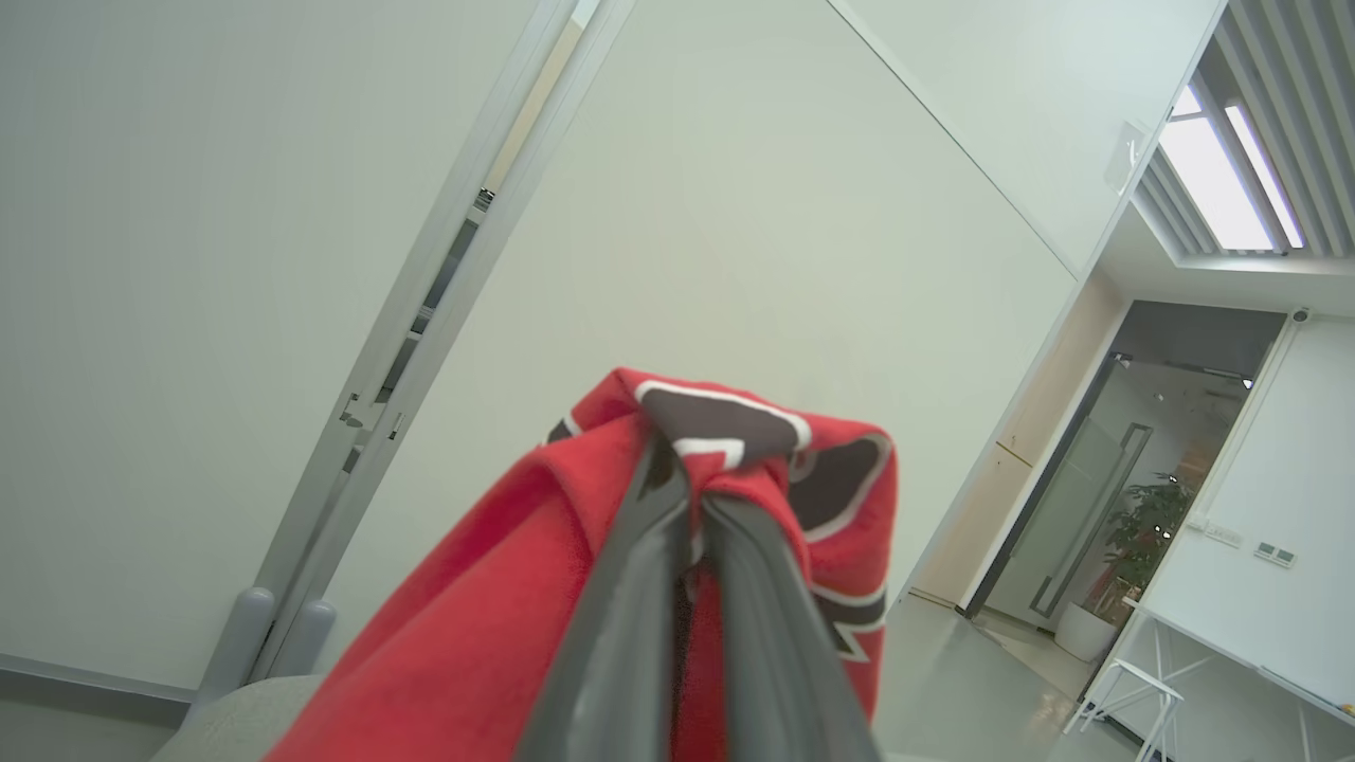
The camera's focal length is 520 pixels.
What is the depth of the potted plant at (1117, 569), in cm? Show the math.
Actual span: about 138.8 cm
Endpoints: (1071, 652), (1171, 474)
Span in the image = sqrt((1171 - 1071)^2 + (652 - 474)^2) = 204 px
Depth = focal length * actual span / span in the image = 520 * 138.8 / 204 = 353.8 cm
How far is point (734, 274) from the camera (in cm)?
73.6
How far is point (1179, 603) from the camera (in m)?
2.422
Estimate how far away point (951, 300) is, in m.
0.899
